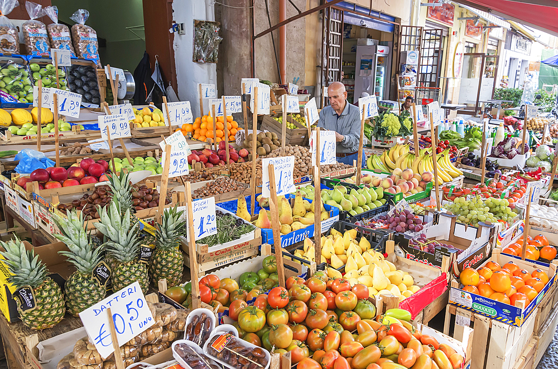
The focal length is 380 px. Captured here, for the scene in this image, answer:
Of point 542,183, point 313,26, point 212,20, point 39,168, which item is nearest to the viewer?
point 39,168

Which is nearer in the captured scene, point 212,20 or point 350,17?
point 212,20

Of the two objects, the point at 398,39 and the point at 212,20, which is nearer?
the point at 212,20

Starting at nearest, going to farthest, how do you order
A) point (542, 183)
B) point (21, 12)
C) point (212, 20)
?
point (542, 183), point (21, 12), point (212, 20)

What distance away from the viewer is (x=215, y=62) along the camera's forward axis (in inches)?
291

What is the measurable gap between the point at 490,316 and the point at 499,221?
4.13 feet

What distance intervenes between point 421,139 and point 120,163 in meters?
4.32

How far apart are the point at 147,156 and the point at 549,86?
29.3 meters

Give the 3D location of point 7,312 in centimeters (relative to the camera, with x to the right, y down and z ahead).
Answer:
(-128, 61, 180)

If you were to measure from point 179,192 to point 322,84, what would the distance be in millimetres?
6782

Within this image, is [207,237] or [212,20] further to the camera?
[212,20]

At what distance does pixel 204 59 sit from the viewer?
280 inches

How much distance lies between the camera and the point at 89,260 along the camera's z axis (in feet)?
5.97

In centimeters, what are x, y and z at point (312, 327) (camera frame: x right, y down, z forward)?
(16, 69, 184)

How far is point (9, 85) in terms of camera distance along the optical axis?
497 centimetres

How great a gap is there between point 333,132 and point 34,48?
4.93m

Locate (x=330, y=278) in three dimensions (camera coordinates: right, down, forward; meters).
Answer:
(0.30, 0.56, 2.26)

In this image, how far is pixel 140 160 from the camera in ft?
13.4

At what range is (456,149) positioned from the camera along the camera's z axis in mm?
5578

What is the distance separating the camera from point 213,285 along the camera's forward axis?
2.09m

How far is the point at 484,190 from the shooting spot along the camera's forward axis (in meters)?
3.88

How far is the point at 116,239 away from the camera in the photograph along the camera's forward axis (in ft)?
6.30

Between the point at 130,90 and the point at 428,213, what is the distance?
5742 millimetres
